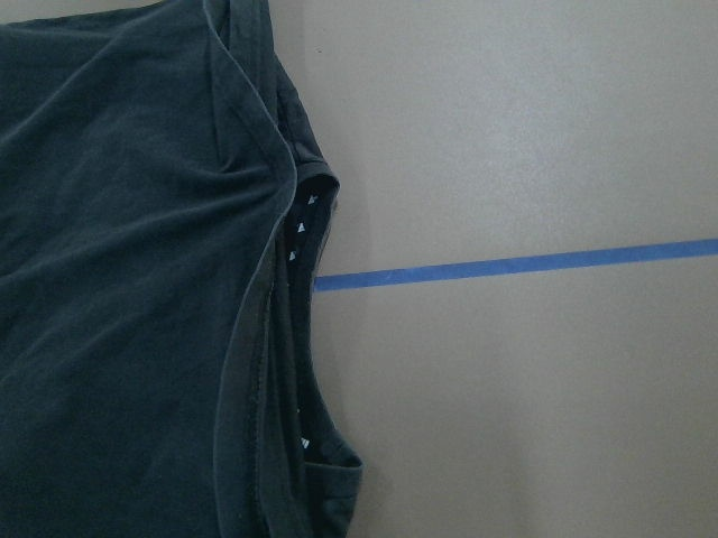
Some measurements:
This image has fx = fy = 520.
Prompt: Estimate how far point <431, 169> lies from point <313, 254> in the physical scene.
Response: Approximately 97 millimeters.

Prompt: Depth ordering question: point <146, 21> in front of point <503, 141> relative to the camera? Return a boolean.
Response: False

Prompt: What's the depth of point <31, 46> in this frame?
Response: Approximately 403 millimeters.

